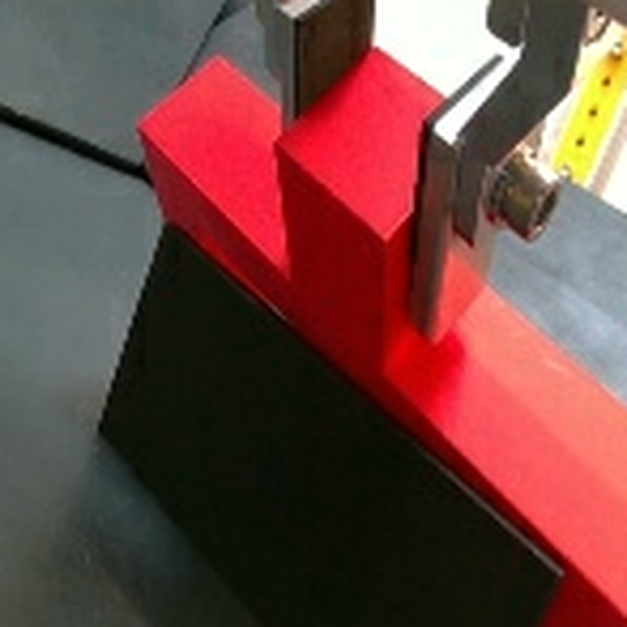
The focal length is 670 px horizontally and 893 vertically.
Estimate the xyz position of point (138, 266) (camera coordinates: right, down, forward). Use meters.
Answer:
(-0.088, -0.017, 0.341)

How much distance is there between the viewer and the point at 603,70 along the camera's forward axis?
523 millimetres

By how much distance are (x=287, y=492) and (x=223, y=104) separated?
87 mm

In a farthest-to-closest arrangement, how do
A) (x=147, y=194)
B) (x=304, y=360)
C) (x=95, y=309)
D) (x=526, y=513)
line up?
1. (x=147, y=194)
2. (x=95, y=309)
3. (x=304, y=360)
4. (x=526, y=513)

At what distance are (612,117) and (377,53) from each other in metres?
0.44

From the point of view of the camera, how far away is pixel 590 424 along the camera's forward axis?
13.9 cm

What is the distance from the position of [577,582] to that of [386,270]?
5.9 centimetres

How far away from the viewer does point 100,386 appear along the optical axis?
0.21 m

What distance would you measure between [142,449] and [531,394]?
0.10m

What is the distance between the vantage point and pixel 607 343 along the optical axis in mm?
399

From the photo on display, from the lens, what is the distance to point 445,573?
0.13 meters

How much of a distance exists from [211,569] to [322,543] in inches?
1.27

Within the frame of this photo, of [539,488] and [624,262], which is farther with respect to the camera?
[624,262]

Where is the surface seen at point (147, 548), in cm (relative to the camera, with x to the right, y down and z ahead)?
(-3.9, 4.2, 15.7)

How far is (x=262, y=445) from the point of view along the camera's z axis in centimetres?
15.9

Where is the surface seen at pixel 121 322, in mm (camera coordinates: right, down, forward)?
(-75, 3, 266)

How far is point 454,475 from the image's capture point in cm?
13.9

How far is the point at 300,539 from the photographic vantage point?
0.495ft

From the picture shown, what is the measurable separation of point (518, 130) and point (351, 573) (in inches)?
3.07

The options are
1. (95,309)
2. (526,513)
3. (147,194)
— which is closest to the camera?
(526,513)

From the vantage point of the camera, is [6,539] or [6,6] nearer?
[6,539]

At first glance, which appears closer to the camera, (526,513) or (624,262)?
(526,513)

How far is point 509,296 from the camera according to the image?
42.5cm
